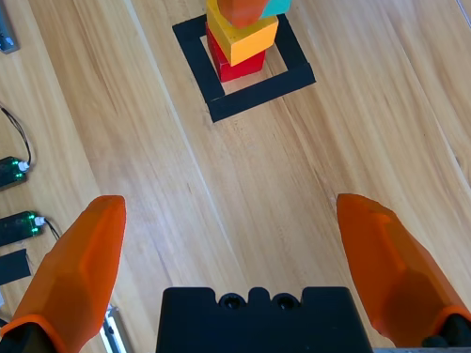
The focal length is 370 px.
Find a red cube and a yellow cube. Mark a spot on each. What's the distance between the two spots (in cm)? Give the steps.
Red cube: at (251, 66), depth ~ 32.5 cm
Yellow cube: at (239, 43), depth ~ 26.6 cm
Offset in the image plane ~ 1.5 cm
Depth offset = 32.5 - 26.6 = 5.9 cm
Distance = sqrt(offset in the image plane**2 + depth offset**2) = sqrt(1.5**2 + 5.9**2) = 6.1 cm
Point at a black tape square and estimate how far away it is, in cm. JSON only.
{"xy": [222, 104], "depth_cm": 33.9}
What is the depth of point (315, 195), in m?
0.33
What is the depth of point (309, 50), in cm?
34.1
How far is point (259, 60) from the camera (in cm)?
32.0
